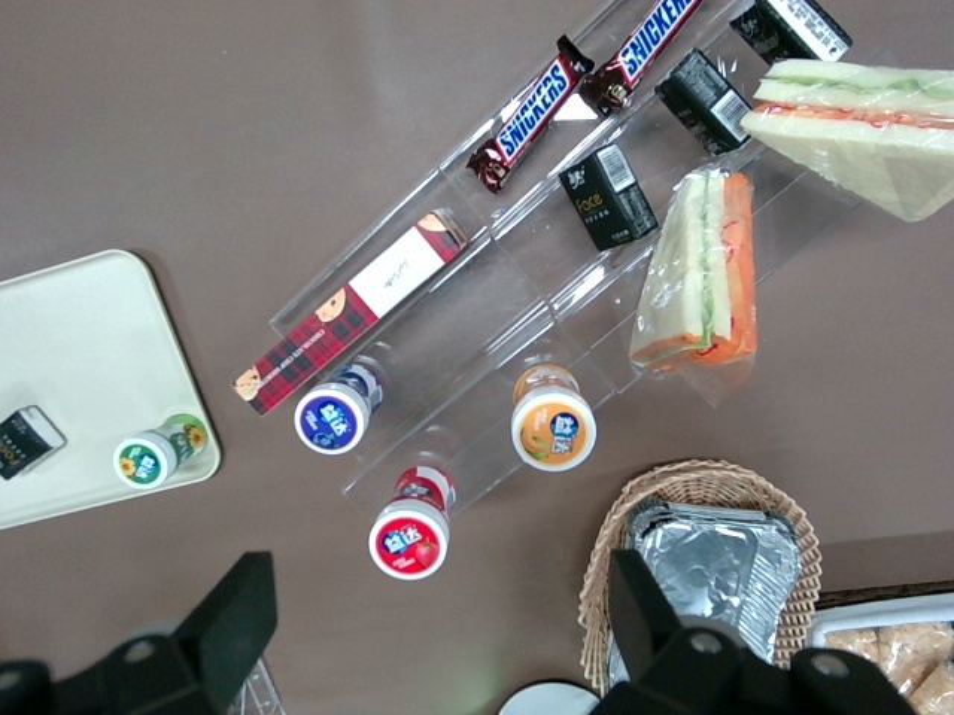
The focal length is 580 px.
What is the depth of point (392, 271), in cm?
47.6
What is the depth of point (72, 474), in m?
0.663
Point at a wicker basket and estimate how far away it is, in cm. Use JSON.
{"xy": [687, 483], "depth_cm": 56.9}
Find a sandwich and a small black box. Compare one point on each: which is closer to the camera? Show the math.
Sandwich: pixel (872, 127), depth ≈ 33.4 cm
Small black box: pixel (601, 185), depth ≈ 42.1 cm
Depths: 33.4 < 42.1
Answer: sandwich
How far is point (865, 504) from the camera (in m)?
0.615
